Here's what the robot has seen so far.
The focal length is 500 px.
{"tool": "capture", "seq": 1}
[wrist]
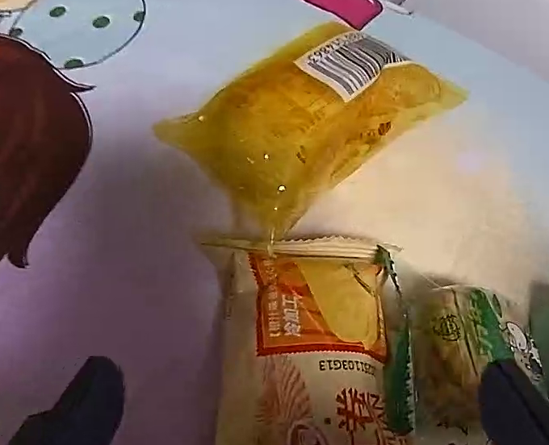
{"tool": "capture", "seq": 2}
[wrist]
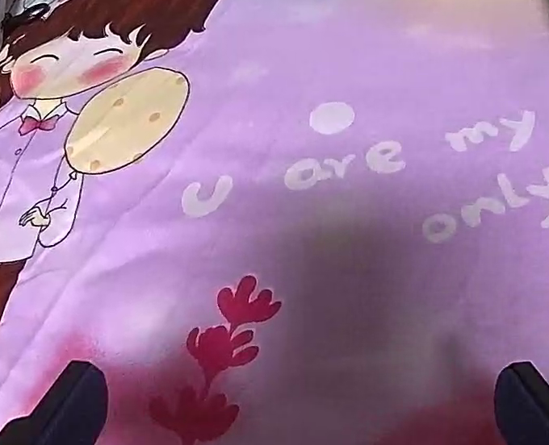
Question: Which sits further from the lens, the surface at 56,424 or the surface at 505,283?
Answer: The surface at 505,283

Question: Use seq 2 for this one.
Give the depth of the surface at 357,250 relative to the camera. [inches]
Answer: 7.0 inches

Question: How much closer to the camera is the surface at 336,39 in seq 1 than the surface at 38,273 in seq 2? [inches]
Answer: 1.3 inches

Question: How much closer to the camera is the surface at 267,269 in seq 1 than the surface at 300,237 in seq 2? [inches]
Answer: 1.6 inches

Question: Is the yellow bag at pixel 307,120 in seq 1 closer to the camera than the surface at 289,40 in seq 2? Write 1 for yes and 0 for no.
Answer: 1

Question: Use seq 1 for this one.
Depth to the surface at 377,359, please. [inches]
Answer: 5.3 inches

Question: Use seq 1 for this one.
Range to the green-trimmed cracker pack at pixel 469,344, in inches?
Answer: 5.6 inches

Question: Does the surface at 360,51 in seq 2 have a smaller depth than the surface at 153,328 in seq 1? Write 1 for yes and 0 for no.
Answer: 0

